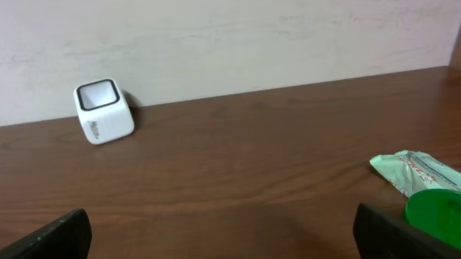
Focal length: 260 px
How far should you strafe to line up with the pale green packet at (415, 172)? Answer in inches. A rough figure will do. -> 9 in to the right.
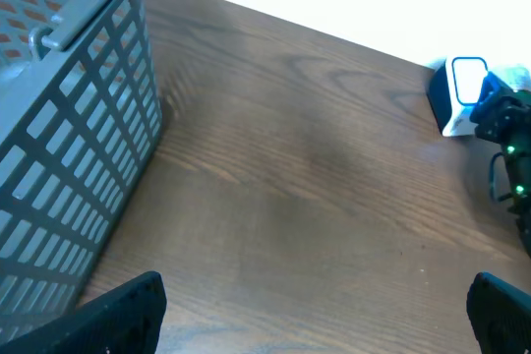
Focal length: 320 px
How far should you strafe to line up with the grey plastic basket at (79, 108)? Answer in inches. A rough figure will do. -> 7 in to the left.
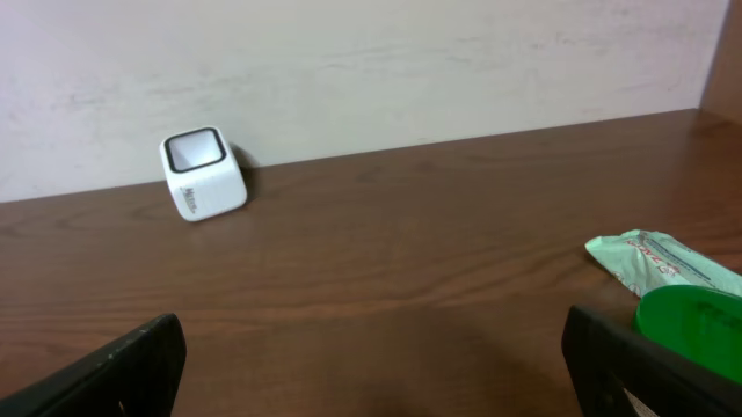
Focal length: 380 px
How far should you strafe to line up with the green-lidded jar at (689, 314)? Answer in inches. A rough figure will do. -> 6 in to the right.
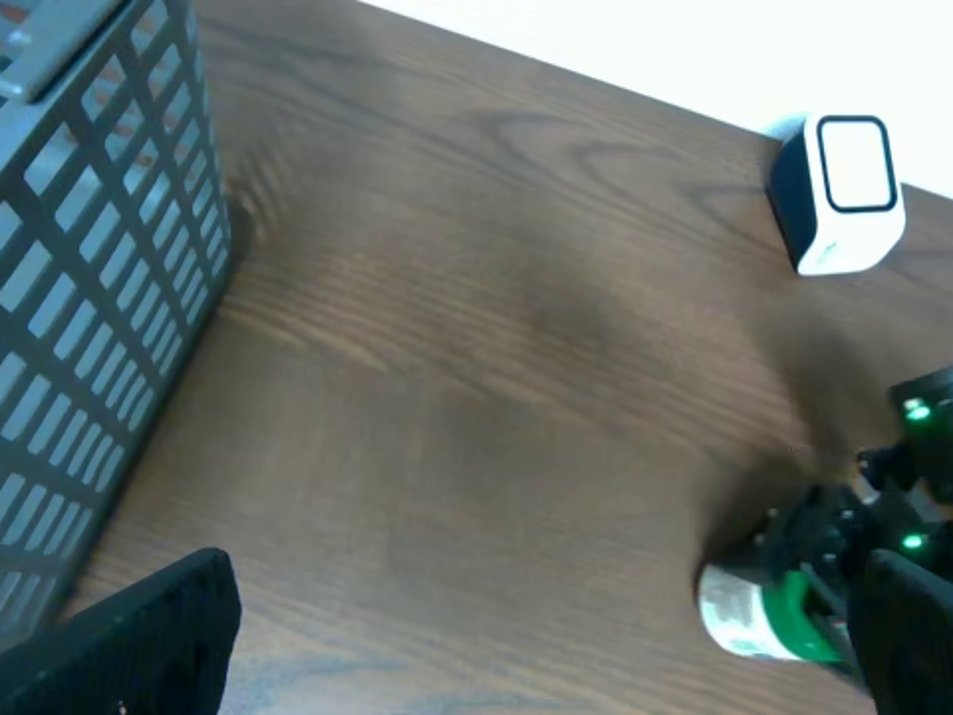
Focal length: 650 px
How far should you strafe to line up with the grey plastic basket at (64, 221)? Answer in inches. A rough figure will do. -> 7 in to the left.
